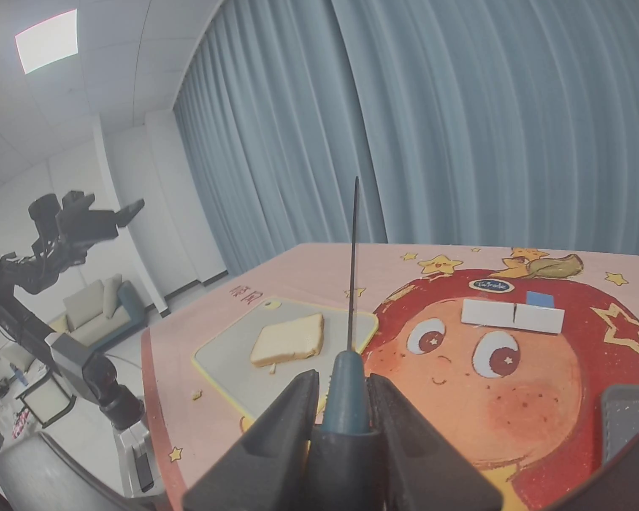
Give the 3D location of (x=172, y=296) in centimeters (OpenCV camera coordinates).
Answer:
(-240.3, 65.0, 321.8)

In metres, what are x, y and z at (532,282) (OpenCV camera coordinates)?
(0.307, 0.038, 0.229)

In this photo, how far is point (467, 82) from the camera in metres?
0.561

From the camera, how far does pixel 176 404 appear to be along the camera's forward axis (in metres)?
0.228

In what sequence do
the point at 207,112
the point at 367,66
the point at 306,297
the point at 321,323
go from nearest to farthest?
the point at 321,323, the point at 306,297, the point at 367,66, the point at 207,112

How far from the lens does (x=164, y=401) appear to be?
237mm

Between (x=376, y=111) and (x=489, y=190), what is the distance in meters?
0.589

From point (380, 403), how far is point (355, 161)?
110.6cm

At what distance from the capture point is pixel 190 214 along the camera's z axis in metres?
3.053

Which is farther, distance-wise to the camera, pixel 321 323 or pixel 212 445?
pixel 321 323

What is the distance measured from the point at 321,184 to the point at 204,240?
2.647 meters

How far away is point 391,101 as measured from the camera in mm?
818

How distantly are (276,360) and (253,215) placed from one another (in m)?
1.904

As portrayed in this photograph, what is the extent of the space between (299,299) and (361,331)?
0.552ft

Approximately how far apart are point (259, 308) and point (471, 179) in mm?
856

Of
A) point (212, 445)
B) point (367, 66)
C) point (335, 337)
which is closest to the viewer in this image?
point (212, 445)

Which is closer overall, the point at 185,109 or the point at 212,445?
the point at 212,445

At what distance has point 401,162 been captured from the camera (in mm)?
904

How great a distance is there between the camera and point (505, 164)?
0.590 metres

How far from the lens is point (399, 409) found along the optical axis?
2.41 inches

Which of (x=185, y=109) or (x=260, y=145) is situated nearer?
(x=260, y=145)

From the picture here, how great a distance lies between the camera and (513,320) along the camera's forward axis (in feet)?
0.578

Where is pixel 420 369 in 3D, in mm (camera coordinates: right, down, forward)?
(97, 113, 186)
